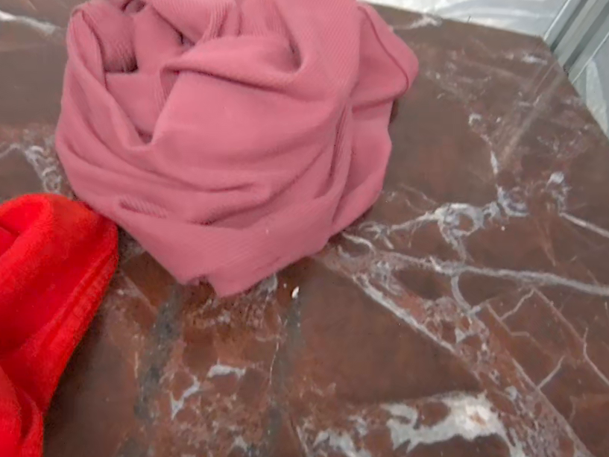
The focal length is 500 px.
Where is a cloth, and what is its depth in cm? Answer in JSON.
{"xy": [238, 76], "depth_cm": 20.9}
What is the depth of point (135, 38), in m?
0.255
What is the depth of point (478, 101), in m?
0.356
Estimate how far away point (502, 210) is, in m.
0.290
